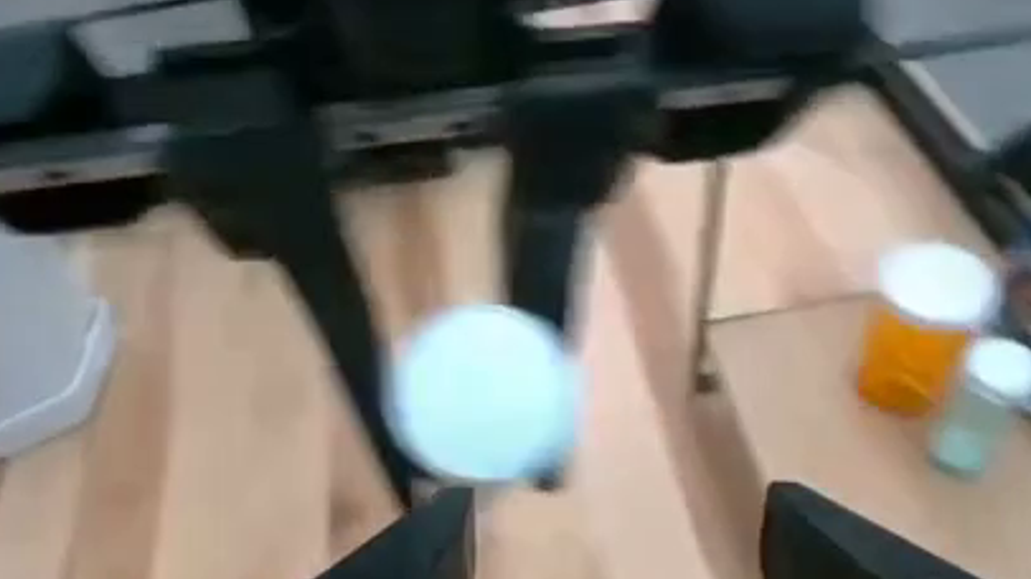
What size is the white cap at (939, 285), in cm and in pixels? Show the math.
Physical span ≈ 4.5 cm
Edge pixels: (879, 285), (999, 285)
Span in pixels = 999 - 879 = 120 px
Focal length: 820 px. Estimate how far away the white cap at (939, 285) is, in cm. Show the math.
Distance from the camera = focal length * physical span / span in pixels = 820 * 4.5 / 120 = 30.8 cm
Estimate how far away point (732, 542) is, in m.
0.39
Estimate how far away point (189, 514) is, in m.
0.42
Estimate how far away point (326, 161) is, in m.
0.15
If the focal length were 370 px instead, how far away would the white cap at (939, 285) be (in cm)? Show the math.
Distance from the camera = focal length * physical span / span in pixels = 370 * 4.5 / 120 = 13.9 cm
